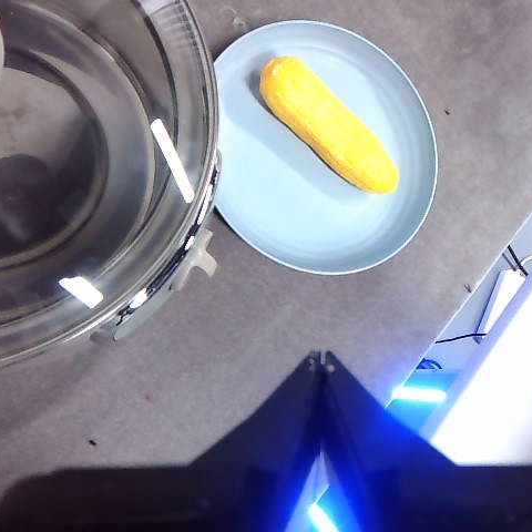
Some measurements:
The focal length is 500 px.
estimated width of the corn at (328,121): 4.3 cm
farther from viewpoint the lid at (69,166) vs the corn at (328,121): the corn
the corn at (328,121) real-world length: 13.6 cm
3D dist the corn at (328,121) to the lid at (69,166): 18.4 cm
